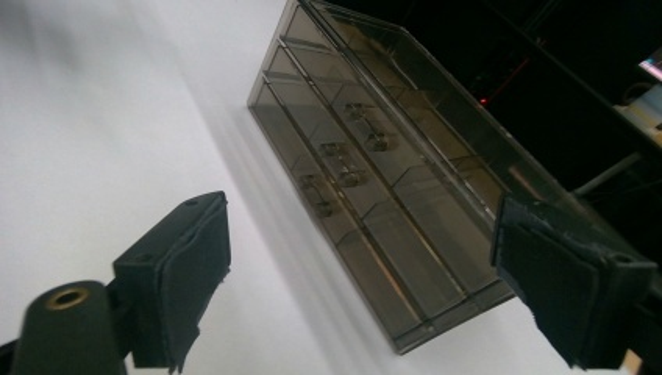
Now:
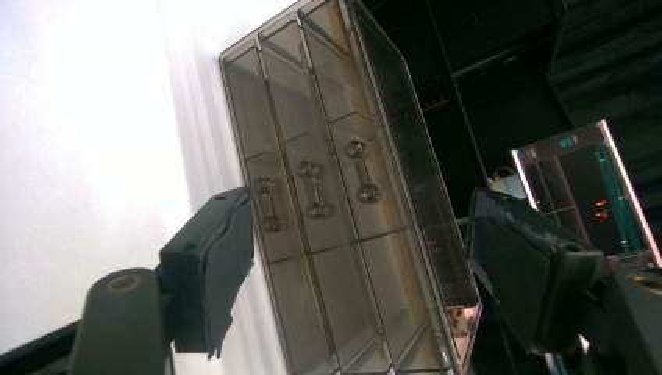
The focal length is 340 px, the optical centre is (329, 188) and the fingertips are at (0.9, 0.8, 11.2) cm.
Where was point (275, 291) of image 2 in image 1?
[351, 269]
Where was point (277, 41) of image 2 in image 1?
[276, 68]
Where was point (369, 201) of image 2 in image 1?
[381, 148]
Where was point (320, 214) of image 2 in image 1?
[350, 181]
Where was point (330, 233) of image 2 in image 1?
[370, 197]
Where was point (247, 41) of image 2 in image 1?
[259, 80]
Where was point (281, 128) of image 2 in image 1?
[303, 131]
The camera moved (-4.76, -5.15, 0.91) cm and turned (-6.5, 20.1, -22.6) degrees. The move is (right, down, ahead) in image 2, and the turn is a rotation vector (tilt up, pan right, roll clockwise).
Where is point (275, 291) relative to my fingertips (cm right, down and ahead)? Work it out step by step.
Match in image 1: (351, 269)
Lens distortion: small
With the camera's turn undone = (351, 269) rotated by (6.5, -20.1, 22.6) degrees = (206, 211)
Parallax in y = 211 - 291 = -80 px
Pixels from centre = 211 - 188 = 23 px
Depth = (focal length * move down - pixels from centre * move ahead) / parallax = (340 * (-5.15) - 23 * 0.91) / (-80) = (-1751 - 20.93) / (-80) = -1771.93 / (-80) = 22.1 cm
Right of the camera = (x - centre x) * depth / focal length = (275 - 329) * 22.1 / 340 = -3.5 cm
Down from the camera = (y - centre y) * depth / focal length = (291 - 188) * 22.1 / 340 = 6.7 cm
From the fingertips = (right, down, depth) - fingertips = (-3.5, 6.7, 22.1) - (0.9, 0.8, 11.2) = (-4.4, 5.9, 10.9) cm
If I closed now, would that point be between the fingertips? no
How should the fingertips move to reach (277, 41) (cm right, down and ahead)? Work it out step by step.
Match in image 1: (276, 68)
Lens distortion: small
With the camera's turn undone = (276, 68) rotated by (6.5, -20.1, 22.6) degrees = (208, -30)
Parallax in y = -30 - 41 = -71 px
Pixels from centre = -30 - 188 = -218 px
Depth = (focal length * move down - pixels from centre * move ahead) / parallax = (340 * (-5.15) - (-218) * 0.91) / (-71) = (-1751 - (-198.38)) / (-71) = -1552.62 / (-71) = 21.9 cm
Right of the camera = (x - centre x) * depth / focal length = (277 - 329) * 21.9 / 340 = -3.3 cm
Down from the camera = (y - centre y) * depth / focal length = (41 - 188) * 21.9 / 340 = -9.5 cm
From the fingertips = (right, down, depth) - fingertips = (-3.3, -9.5, 21.9) - (0.9, 0.8, 11.2) = (-4.2, -10.3, 10.7) cm
If I closed now, would that point be between the fingertips? no
